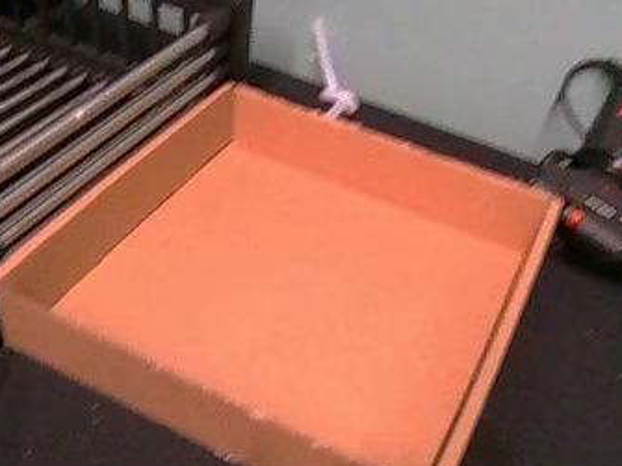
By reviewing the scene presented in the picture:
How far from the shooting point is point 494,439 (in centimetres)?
30.5

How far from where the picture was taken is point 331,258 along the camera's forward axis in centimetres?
38.2

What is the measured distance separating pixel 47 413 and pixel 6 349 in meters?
0.041

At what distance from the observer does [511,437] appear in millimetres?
307

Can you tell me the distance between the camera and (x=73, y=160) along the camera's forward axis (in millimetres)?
327

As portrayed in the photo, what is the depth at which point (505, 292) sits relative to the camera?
37.6 cm

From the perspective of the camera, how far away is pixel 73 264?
0.339 meters

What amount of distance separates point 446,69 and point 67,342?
1.010 feet

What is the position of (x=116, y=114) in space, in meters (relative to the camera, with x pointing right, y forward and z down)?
(-0.093, 0.351, -0.056)

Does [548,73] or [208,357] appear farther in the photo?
[548,73]

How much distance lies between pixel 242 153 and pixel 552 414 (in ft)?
0.771

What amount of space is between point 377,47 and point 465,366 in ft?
0.823

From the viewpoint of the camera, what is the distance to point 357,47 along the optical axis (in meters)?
0.508

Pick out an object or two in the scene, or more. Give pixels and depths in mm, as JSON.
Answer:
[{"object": "brown box", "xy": [197, 392], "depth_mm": 266}]

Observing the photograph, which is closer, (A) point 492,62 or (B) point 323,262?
(B) point 323,262

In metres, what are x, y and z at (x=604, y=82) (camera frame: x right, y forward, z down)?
(0.173, 0.443, -0.088)

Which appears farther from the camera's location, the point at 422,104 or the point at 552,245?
the point at 422,104

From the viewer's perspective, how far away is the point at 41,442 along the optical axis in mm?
281
